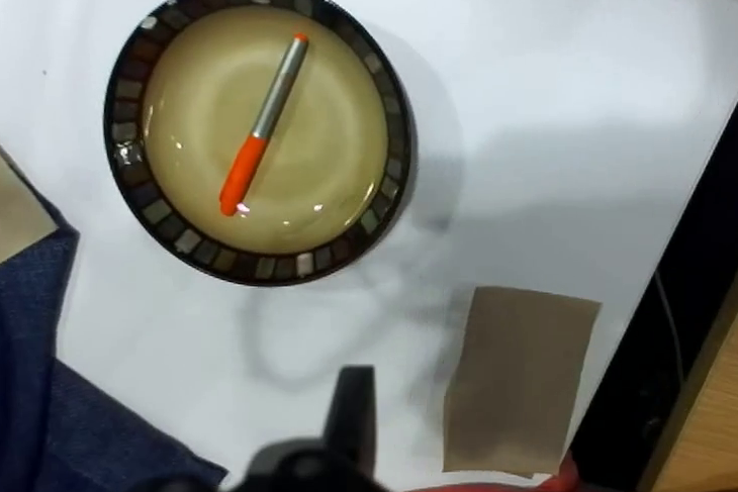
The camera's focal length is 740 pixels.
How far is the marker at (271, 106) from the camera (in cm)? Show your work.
Physical size ≈ 13.7 cm
Edge pixels: (223, 213), (304, 35)
Size in the image = √((304 - 223)² + (213 - 35)²) = 196 px
Depth = focal length × physical size / size in the image = 740 × 13.7 / 196 = 51.7 cm
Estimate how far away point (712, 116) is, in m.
0.546
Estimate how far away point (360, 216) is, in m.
0.525
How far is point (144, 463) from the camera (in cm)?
63.3
